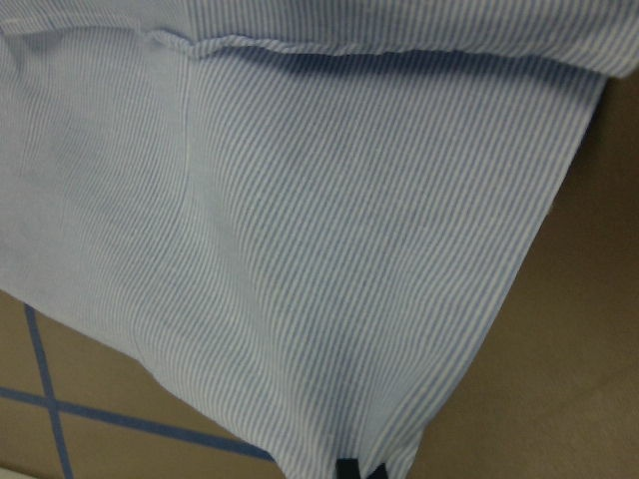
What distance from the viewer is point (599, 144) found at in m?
0.178

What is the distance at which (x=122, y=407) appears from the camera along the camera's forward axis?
309mm

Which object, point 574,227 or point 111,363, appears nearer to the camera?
point 574,227

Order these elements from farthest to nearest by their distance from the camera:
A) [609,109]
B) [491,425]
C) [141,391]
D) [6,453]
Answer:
1. [6,453]
2. [141,391]
3. [491,425]
4. [609,109]

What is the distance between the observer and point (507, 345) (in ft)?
0.692

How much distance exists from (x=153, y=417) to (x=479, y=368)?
0.210m

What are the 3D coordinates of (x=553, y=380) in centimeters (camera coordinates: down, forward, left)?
(6.4, 20.7, -10.5)

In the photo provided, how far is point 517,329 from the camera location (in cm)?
20.7

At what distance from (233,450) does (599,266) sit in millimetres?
228

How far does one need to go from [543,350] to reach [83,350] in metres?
0.276

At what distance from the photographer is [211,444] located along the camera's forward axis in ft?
0.953

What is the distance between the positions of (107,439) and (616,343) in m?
0.319

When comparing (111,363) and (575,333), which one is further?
(111,363)

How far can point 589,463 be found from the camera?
0.694ft

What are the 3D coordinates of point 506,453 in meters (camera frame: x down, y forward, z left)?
(0.105, 0.224, -0.090)

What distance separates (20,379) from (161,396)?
0.418ft

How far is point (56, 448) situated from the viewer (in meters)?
0.347

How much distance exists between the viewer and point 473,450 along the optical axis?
0.753ft

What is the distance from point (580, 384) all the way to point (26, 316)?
0.336 metres

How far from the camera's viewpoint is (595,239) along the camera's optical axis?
0.618 feet

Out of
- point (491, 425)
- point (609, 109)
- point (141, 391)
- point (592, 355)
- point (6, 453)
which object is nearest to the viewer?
point (609, 109)

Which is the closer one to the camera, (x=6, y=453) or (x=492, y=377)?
(x=492, y=377)

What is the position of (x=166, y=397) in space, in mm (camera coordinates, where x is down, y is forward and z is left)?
(101, 292, 98)
